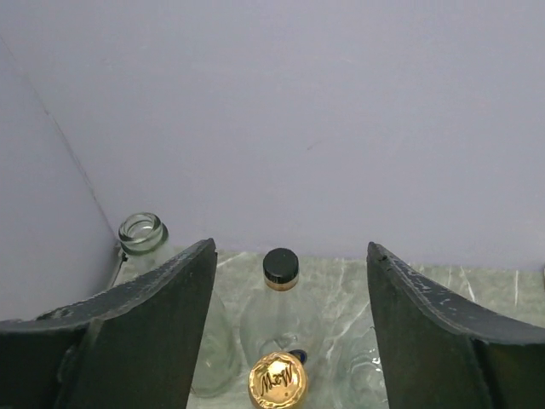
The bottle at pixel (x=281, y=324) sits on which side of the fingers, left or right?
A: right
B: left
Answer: B
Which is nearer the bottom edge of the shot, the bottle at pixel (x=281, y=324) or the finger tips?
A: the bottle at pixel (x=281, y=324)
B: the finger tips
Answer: A
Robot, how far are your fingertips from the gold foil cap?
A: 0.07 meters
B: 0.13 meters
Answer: A
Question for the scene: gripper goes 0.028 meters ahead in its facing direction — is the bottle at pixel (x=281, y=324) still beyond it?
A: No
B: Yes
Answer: B
